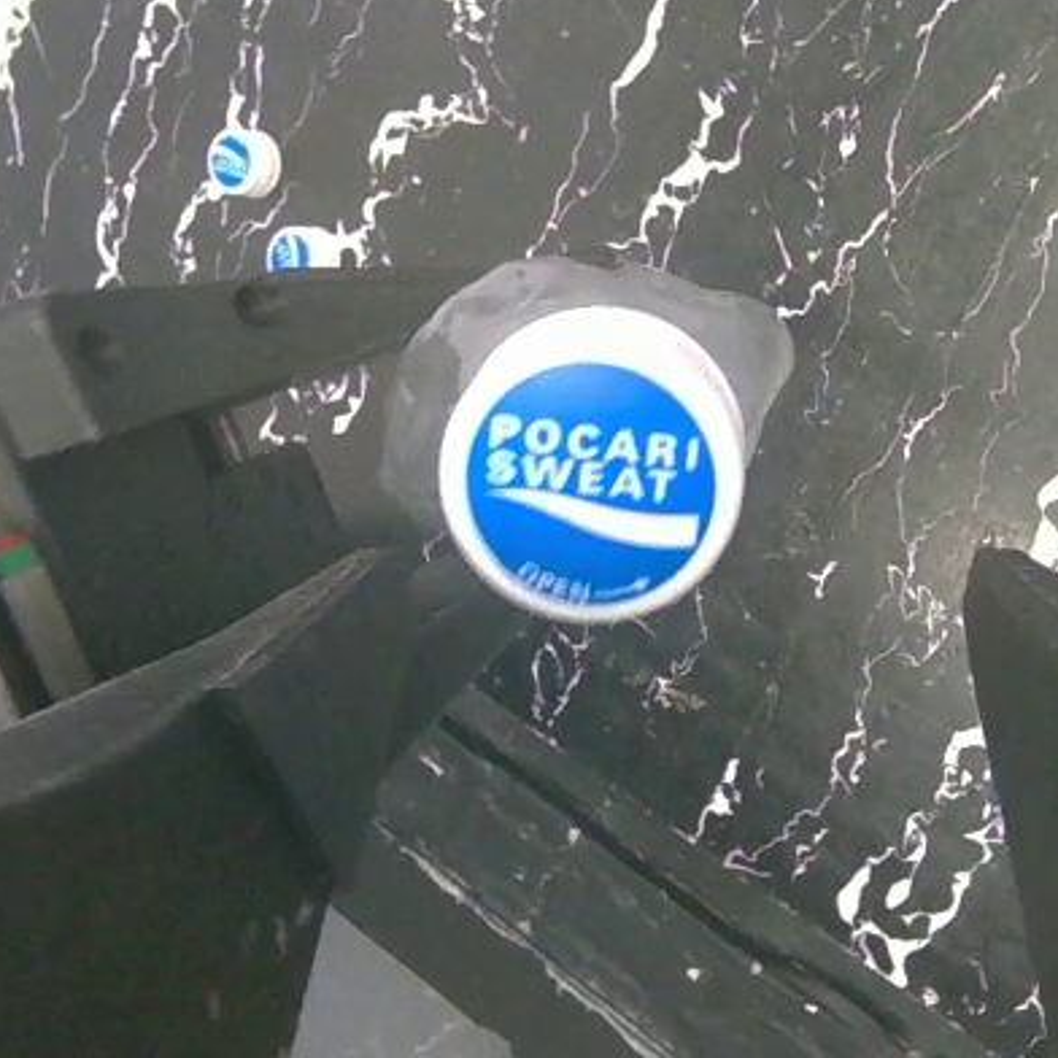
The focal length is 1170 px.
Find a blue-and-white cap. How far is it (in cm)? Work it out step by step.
Location: (592, 462)
Edge pixels: (591, 309), (591, 622)
Span in the image = 622 - 309 = 313 px
Physical span ~ 3.1 cm
Distance = focal length * physical span / span in the image = 1170 * 3.1 / 313 = 11.6 cm
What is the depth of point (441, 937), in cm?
54.8
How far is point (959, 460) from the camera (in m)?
0.429
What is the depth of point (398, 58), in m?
0.507
